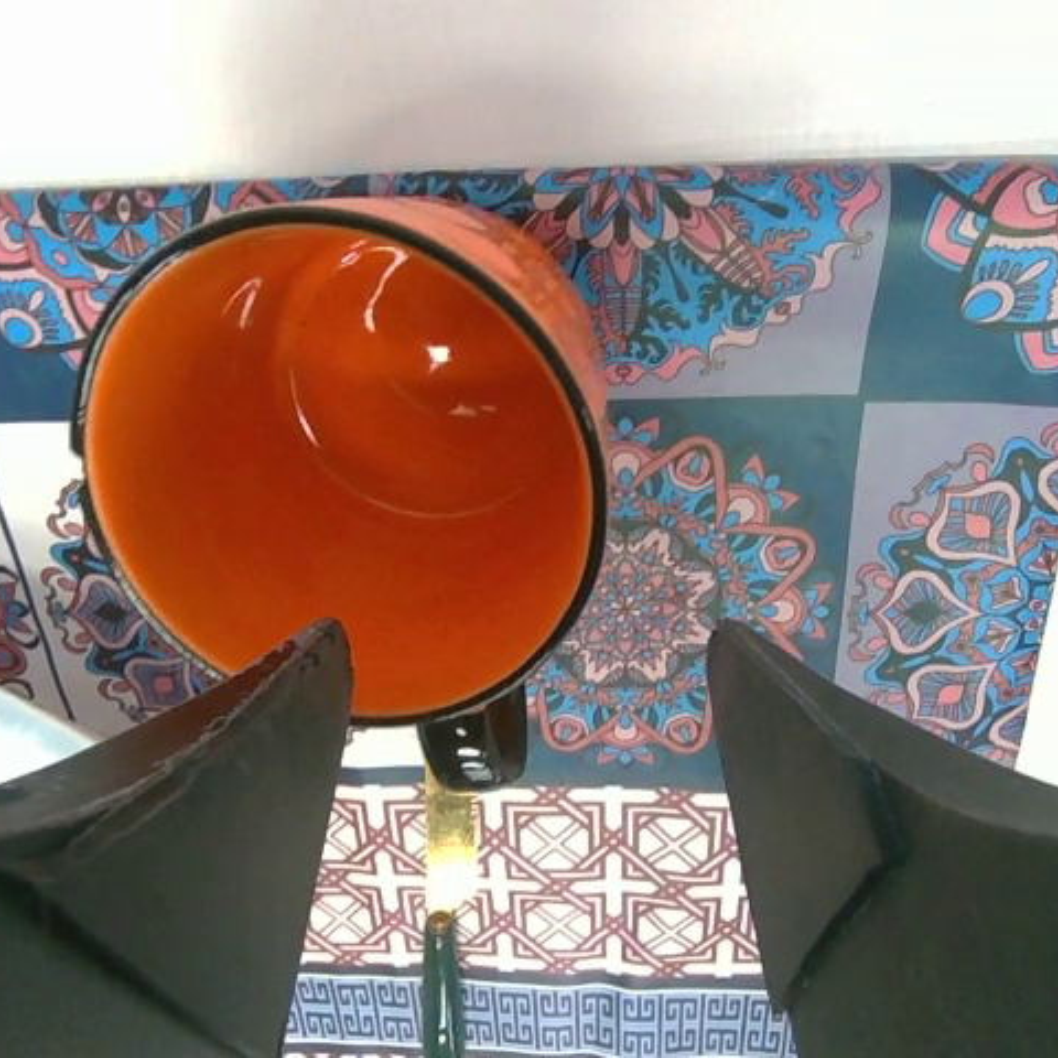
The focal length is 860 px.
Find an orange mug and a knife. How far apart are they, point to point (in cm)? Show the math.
Orange mug: at (342, 395), depth ≈ 20.2 cm
Knife: at (450, 810), depth ≈ 26.8 cm
Offset across the image ≈ 12.0 cm
Depth offset = 26.8 - 20.2 = 6.6 cm
Straight-line distance = √(offset across the image² + depth offset²) = √(12.0² + 6.6²) = 13.7 cm
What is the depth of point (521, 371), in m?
0.199
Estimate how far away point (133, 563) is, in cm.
15.0
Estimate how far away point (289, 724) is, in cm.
11.1
